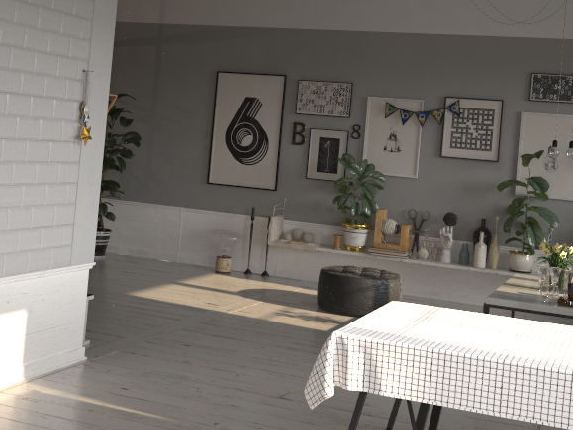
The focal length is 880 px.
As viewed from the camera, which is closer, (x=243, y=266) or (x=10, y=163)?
(x=10, y=163)

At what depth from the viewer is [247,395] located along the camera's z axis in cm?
505

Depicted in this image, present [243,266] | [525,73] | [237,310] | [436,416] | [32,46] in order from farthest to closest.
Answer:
[243,266] > [525,73] > [237,310] > [32,46] > [436,416]

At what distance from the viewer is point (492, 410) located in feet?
9.54

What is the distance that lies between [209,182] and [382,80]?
87.0 inches

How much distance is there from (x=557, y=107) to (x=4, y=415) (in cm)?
581

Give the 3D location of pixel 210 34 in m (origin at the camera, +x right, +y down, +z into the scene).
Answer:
(-0.83, -1.98, 9.58)

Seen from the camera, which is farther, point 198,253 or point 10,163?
point 198,253

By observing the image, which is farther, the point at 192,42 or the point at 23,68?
the point at 192,42

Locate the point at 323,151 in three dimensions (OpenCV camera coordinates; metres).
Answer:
(0.38, -0.66, 9.12)

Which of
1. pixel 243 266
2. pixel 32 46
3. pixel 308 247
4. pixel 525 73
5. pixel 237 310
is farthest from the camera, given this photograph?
pixel 243 266

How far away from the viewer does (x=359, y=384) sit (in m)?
3.08

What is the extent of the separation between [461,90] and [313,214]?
201 centimetres

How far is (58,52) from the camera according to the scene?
488 cm

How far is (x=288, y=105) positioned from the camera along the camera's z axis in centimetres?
927

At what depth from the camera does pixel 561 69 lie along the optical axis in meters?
8.19

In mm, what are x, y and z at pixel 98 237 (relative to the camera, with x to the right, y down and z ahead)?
(-2002, 228, 9563)

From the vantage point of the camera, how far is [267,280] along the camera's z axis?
9.07 metres

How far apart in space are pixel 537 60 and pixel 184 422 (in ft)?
17.6

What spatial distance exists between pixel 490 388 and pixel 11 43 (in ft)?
9.86

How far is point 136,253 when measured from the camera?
10032mm

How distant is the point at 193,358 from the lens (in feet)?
18.9

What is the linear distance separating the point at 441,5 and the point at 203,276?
3616 millimetres
